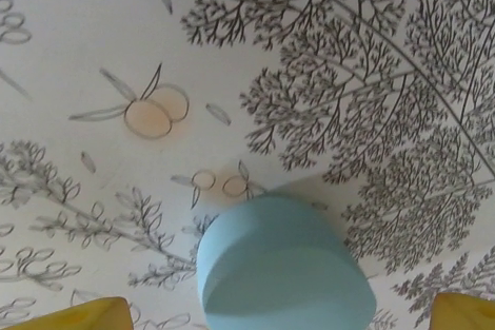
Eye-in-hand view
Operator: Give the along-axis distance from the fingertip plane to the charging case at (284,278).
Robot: 0.4 in
